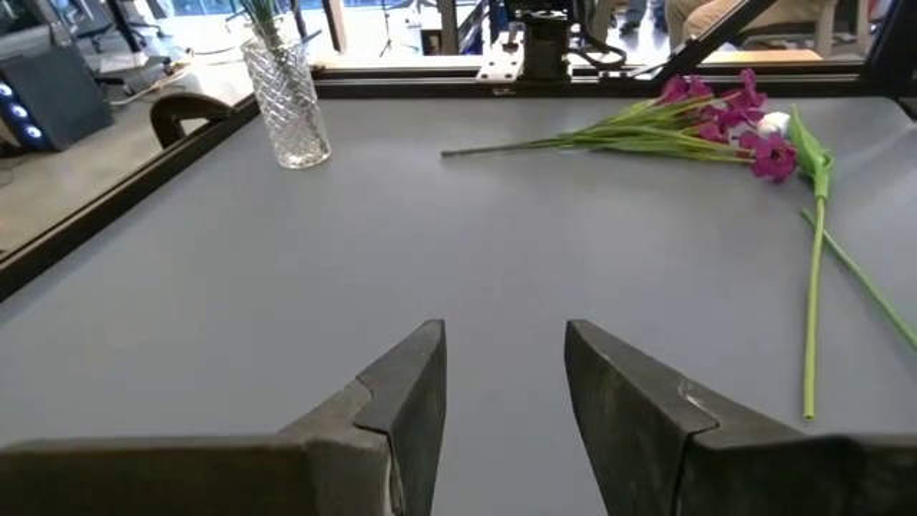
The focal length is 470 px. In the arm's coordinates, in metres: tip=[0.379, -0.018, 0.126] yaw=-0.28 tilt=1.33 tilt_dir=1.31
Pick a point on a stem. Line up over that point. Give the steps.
Stem: pixel (846, 258)
Spot straight below the gripper: below the picture
Gap right in the picture ≈ 0.235 m
Gap up in the picture ≈ 0.173 m
Picture right, in the arm's axes = (cos(yaw), sin(yaw)) = (cos(-0.28), sin(-0.28)) = (0.961, -0.276)
Picture up, in the arm's axes = (-sin(yaw), cos(yaw)) = (0.276, 0.961)
Move = gap right · picture right + gap up · picture up = 0.235 · (0.961, -0.276) + 0.173 · (0.276, 0.961) = (0.274, 0.101) m
New position = tip + move = (0.379, -0.018) + (0.274, 0.101) = (0.653, 0.083) m
Length of the move = √(0.274² + 0.101²) = 0.292 m
Lined up before the move (within 0.02 m)? 0.292 ≥ 0.02, so no
